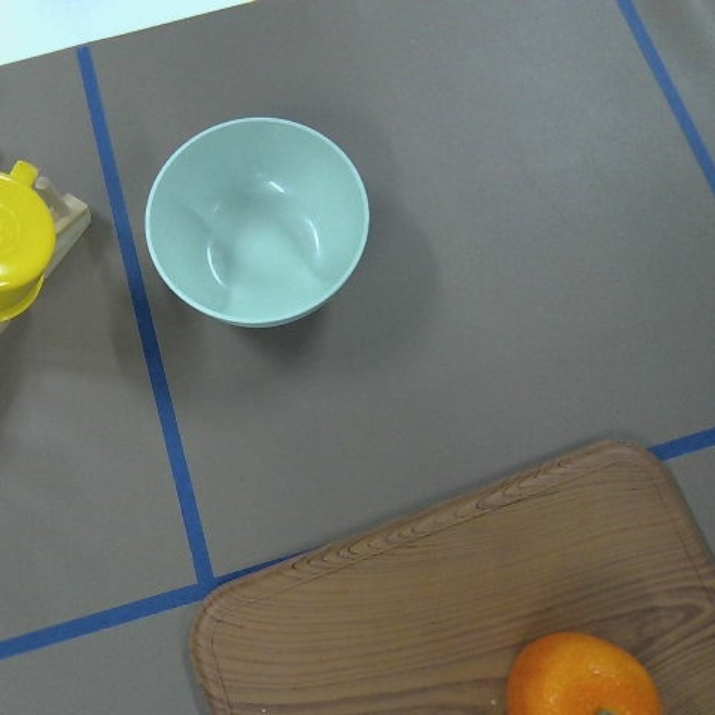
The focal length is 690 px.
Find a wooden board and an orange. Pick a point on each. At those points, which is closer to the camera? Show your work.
Wooden board: at (408, 617), depth ≈ 39.7 cm
Orange: at (568, 674), depth ≈ 34.5 cm
Depths: 34.5 < 39.7
Closer to the camera: orange
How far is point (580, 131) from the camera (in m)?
0.494
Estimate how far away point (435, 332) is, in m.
0.455
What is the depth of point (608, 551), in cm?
40.5
